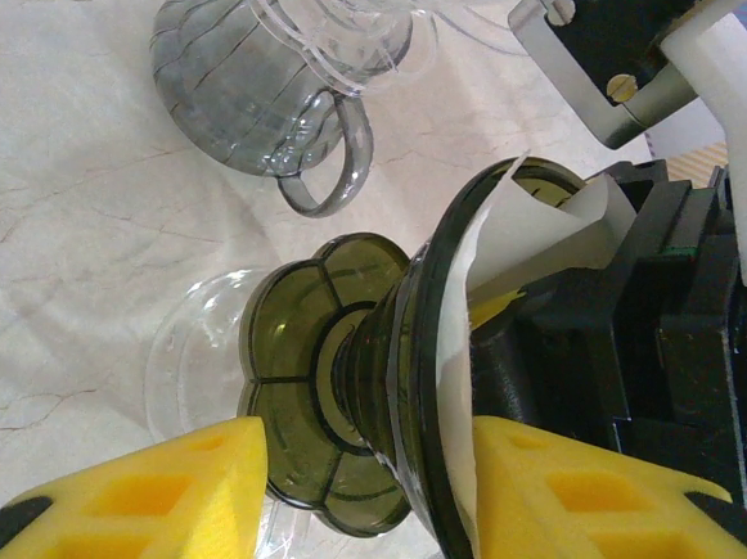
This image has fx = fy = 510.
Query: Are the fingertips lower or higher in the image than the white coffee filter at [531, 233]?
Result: lower
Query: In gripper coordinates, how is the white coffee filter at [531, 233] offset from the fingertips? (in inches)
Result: right 1.4 inches / up 1.1 inches / forward 1.3 inches
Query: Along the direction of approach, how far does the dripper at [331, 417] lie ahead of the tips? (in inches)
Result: 2.0 inches
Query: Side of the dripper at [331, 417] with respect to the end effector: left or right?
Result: left
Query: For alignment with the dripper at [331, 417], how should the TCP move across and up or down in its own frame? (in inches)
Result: left 0.4 inches / down 1.7 inches
